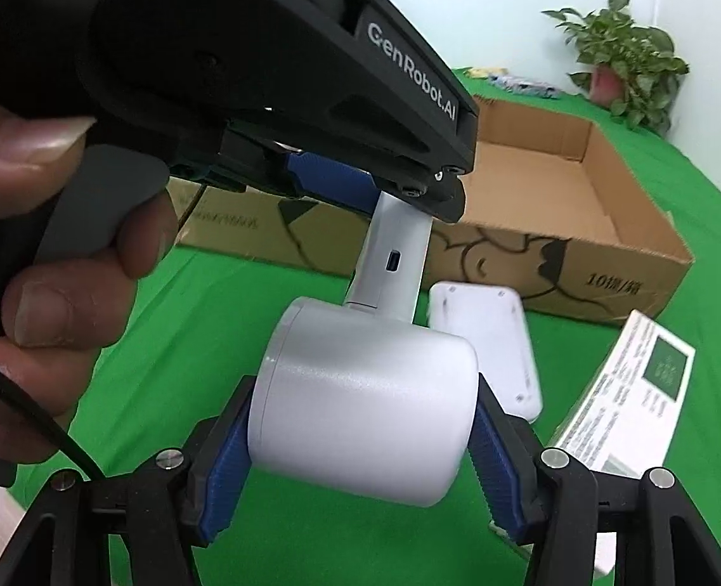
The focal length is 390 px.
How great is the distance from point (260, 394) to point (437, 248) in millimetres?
197

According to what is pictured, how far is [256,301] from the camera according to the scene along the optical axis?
0.919 feet

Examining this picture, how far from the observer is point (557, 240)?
0.235m

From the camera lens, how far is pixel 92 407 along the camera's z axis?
19.7 centimetres

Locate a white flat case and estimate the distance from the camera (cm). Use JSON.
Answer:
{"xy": [493, 340], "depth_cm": 23.1}

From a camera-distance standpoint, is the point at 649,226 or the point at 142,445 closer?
the point at 142,445

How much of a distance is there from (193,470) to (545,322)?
27.4cm

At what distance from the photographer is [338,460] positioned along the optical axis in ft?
0.307

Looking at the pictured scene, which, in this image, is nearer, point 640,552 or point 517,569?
point 640,552

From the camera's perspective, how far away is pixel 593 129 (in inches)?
18.68

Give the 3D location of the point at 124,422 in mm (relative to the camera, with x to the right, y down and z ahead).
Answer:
(-142, 79, 193)

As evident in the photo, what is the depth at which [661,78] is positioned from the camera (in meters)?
0.754

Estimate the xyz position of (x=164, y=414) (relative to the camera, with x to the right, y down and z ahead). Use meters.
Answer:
(-0.115, 0.073, 0.200)

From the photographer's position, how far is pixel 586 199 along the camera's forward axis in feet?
1.432

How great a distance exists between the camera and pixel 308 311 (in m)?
0.109

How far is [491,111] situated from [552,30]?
0.939m

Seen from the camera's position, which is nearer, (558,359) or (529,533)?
(529,533)

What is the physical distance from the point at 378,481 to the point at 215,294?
0.743ft
